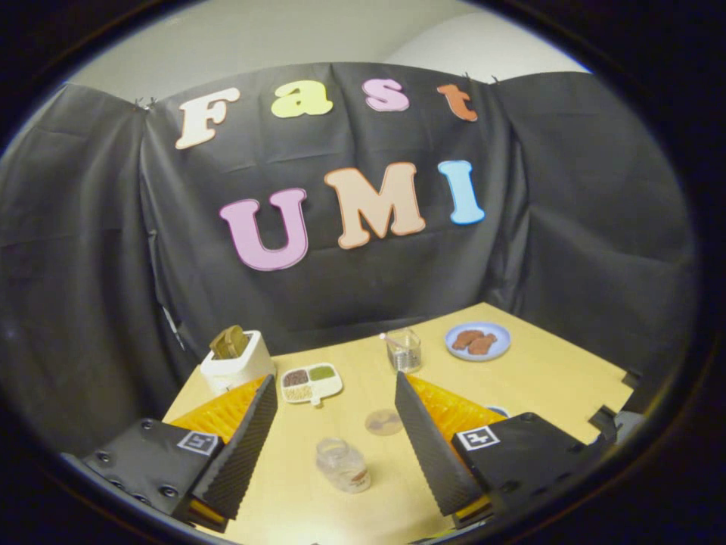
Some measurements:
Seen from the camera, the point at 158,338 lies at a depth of 0.585 m.
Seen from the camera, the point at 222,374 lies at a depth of 0.396 m.
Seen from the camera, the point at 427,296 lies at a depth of 0.927 m.
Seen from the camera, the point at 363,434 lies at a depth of 0.367 m.
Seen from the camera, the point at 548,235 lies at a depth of 0.895 m.
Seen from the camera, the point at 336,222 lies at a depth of 0.804 m.
